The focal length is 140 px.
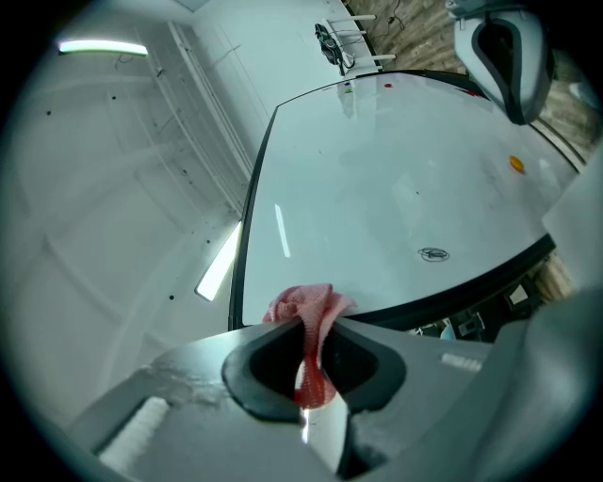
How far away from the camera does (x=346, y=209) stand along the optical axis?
0.158m

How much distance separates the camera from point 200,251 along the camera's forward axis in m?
1.934

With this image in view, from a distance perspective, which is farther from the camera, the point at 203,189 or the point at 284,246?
the point at 203,189

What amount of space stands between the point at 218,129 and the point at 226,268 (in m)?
2.371

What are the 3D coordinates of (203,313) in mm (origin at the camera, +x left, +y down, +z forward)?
(1422, 979, 1685)

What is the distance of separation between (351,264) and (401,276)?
4.6 cm

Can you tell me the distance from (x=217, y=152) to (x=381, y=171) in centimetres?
291.8

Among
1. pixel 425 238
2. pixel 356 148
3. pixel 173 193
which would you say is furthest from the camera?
pixel 173 193

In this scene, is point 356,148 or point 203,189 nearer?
point 356,148

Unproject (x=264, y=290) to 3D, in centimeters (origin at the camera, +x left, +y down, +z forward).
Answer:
(4.4, 5.0, 15.2)

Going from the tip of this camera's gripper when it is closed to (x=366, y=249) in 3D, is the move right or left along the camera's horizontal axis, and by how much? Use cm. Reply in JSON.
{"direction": "right", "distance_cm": 5.3}

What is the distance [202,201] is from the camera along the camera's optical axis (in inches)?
83.57

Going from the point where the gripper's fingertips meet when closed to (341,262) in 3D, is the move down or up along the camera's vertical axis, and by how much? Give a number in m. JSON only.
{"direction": "up", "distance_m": 0.037}

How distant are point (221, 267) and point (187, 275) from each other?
867 mm

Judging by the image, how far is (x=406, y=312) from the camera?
9.3 cm

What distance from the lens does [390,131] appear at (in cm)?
19.5

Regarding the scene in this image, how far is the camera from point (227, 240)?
1.483 m

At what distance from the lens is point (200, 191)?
83.24 inches

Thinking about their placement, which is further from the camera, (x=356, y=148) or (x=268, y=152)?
(x=268, y=152)

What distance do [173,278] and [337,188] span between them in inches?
86.82

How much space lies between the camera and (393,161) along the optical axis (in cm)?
16.3

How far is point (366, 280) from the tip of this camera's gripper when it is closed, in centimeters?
5.4

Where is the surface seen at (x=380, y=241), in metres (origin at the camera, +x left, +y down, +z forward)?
(-0.074, -0.004, 0.128)

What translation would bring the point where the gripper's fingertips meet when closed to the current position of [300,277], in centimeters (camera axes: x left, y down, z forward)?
(1.2, -2.1, 3.3)

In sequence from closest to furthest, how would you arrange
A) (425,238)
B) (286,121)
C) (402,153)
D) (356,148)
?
(425,238), (402,153), (356,148), (286,121)

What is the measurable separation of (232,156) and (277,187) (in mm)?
2700

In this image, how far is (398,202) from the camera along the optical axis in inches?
5.37
